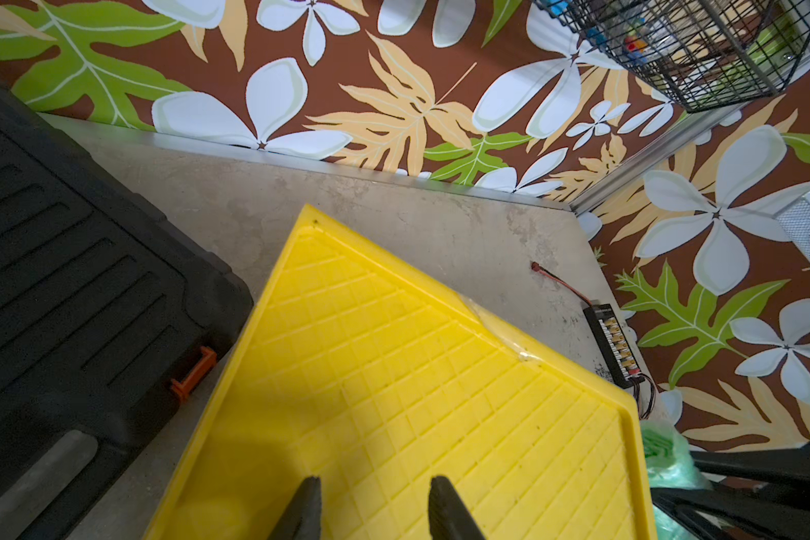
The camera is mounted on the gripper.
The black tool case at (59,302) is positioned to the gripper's left.
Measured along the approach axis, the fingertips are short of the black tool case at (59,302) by 5 inches.
